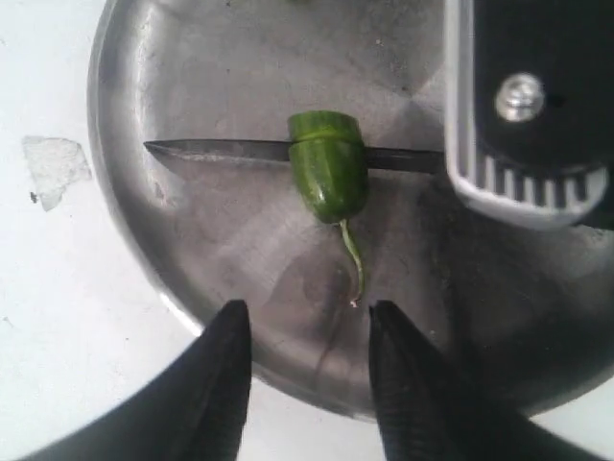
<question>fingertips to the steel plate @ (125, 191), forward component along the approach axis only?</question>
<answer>7.0 centimetres</answer>
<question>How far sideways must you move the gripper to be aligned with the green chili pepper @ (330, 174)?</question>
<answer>0.7 centimetres to the right</answer>
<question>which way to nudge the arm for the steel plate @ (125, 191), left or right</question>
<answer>left</answer>
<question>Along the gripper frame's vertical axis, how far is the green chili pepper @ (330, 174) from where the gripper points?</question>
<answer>2.8 centimetres up</answer>
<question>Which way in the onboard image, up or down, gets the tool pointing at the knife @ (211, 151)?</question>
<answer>up</answer>
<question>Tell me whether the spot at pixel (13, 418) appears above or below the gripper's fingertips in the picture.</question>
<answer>below</answer>
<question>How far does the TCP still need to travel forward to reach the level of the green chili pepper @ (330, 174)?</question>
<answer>4.9 centimetres</answer>
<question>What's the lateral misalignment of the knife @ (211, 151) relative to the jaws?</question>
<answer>4.0 centimetres to the left</answer>
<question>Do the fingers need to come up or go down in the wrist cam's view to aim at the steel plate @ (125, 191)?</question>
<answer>up</answer>
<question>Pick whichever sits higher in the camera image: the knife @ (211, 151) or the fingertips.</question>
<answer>the knife @ (211, 151)</answer>
